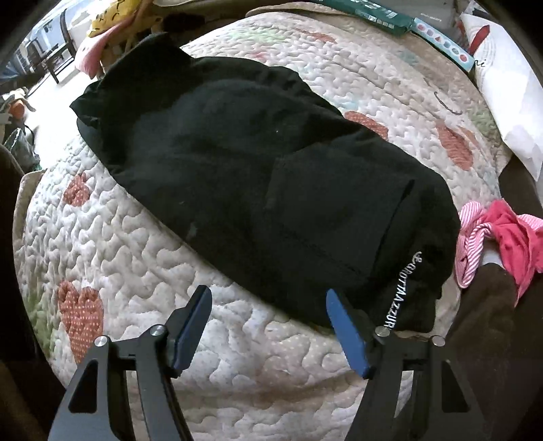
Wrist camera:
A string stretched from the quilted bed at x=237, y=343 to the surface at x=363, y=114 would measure 28 centimeters.
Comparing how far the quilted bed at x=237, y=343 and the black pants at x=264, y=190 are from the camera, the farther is the black pants.
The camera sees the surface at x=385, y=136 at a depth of 21 centimeters.
